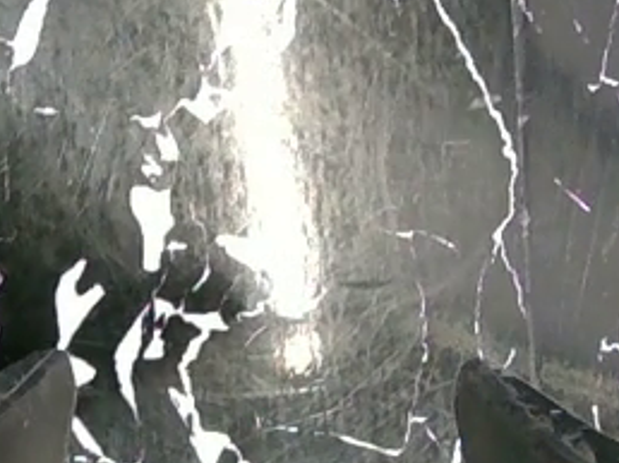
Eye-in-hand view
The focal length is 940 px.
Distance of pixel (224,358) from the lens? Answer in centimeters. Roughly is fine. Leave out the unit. 17
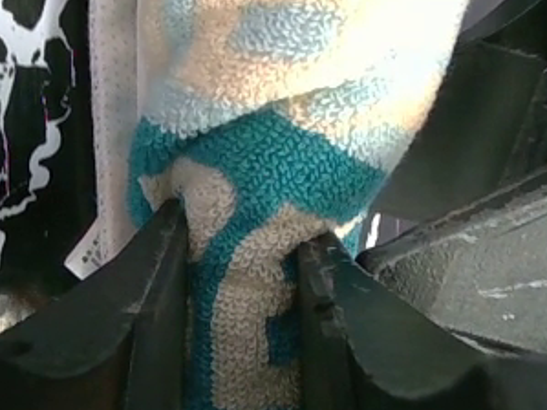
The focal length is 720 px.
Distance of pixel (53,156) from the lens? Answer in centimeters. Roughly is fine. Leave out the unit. 14
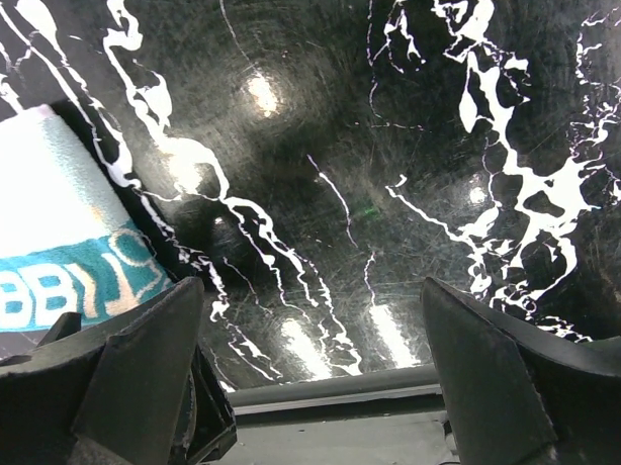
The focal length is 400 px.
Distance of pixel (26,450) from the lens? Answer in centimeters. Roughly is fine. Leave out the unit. 6
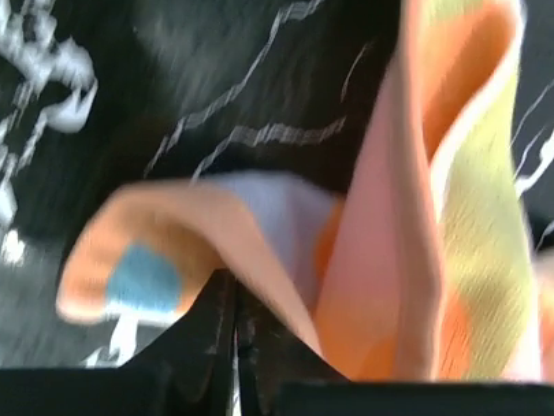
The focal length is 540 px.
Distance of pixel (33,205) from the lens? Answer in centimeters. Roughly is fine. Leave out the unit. 12
